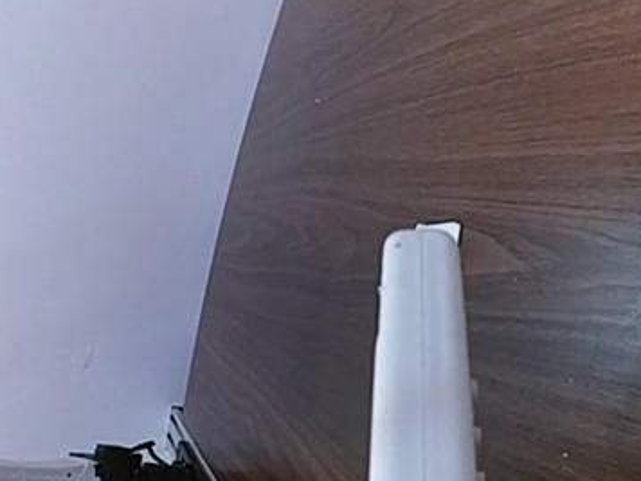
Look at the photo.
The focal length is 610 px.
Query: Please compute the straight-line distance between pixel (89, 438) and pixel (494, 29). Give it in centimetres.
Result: 78.5cm
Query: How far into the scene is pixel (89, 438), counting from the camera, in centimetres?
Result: 83.4cm
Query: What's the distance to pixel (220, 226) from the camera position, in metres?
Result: 0.836m
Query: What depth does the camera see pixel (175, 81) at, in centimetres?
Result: 87.4cm
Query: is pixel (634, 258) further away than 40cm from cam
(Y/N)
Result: N
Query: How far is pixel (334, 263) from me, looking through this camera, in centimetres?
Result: 46.4cm
